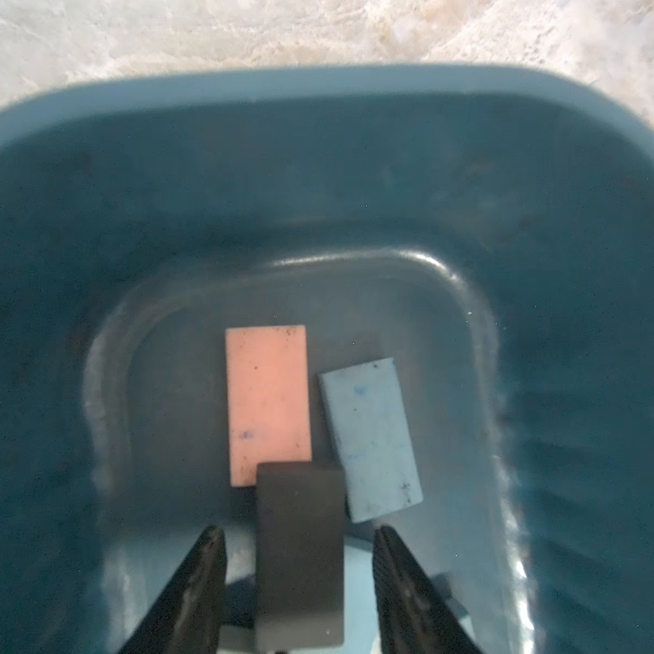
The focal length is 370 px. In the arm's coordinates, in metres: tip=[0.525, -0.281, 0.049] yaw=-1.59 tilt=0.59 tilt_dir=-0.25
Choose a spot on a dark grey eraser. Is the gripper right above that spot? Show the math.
Dark grey eraser: at (300, 589)
Spot straight below the gripper: (298, 530)
Error right in the image ≈ 0.000 m
Error up in the image ≈ -0.015 m
Image right, in the arm's axes = (cos(yaw), sin(yaw)) = (cos(-1.59), sin(-1.59)) = (-0.019, -1.000)
Image up, in the arm's axes = (-sin(yaw), cos(yaw)) = (1.000, -0.019)
Move = error right × image right + error up × image up = 0.000 × (-0.019, -1.000) + (-0.015) × (1.000, -0.019) = (-0.015, 0.000) m
Target = tip + move = (0.525, -0.281) + (-0.015, 0.000) = (0.510, -0.281) m
Length of the move = √((-0.015)² + 0.000²) = 0.015 m
Lined up (within 0.02 m)? 0.015 < 0.02, so yes
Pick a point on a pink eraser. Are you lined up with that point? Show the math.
Pink eraser: at (267, 406)
Spot straight below the gripper: (298, 530)
Error right in the image ≈ -0.009 m
Error up in the image ≈ 0.031 m
Image right, in the arm's axes = (cos(yaw), sin(yaw)) = (cos(-1.59), sin(-1.59)) = (-0.019, -1.000)
Image up, in the arm's axes = (-sin(yaw), cos(yaw)) = (1.000, -0.019)
Move = error right × image right + error up × image up = -0.009 × (-0.019, -1.000) + 0.031 × (1.000, -0.019) = (0.031, 0.008) m
Target = tip + move = (0.525, -0.281) + (0.031, 0.008) = (0.556, -0.273) m
Length of the move = √(0.031² + 0.008²) = 0.032 m
Lined up (within 0.02 m)? 0.032 ≥ 0.02, so no
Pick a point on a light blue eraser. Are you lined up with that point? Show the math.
Light blue eraser: at (371, 438)
Spot straight below the gripper: (298, 530)
Error right in the image ≈ 0.025 m
Error up in the image ≈ 0.020 m
Image right, in the arm's axes = (cos(yaw), sin(yaw)) = (cos(-1.59), sin(-1.59)) = (-0.019, -1.000)
Image up, in the arm's axes = (-sin(yaw), cos(yaw)) = (1.000, -0.019)
Move = error right × image right + error up × image up = 0.025 × (-0.019, -1.000) + 0.020 × (1.000, -0.019) = (0.020, -0.025) m
Target = tip + move = (0.525, -0.281) + (0.020, -0.025) = (0.545, -0.306) m
Length of the move = √(0.020² + (-0.025)²) = 0.032 m
Lined up (within 0.02 m)? 0.032 ≥ 0.02, so no
